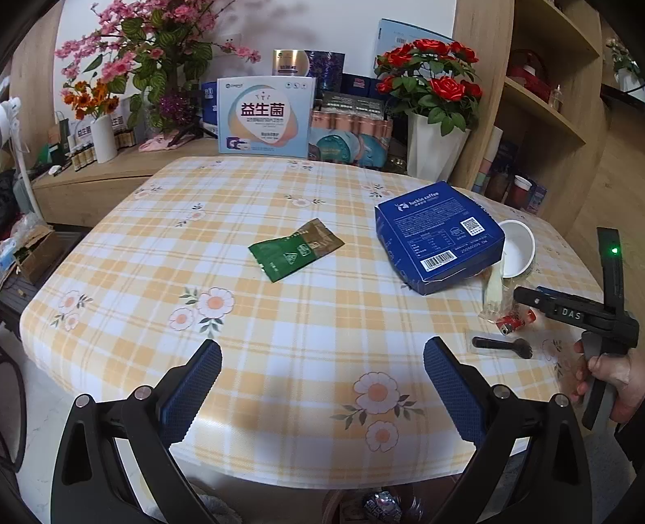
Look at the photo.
Q: How far away from the viewer does point (180, 343) sit (millimetres)?
A: 193 mm.
Q: Quick one: depth of point (230, 465) (millimetres)?
A: 135 mm.
Q: Estimate the camera's range to point (432, 346). (Unit: millimetres)
A: 101 mm.
Q: How far away from the viewer does point (325, 434) sit (millimetres)?
A: 155 mm.
Q: i need the depth for point (359, 418)
(Unit: millimetres)
A: 167 mm.
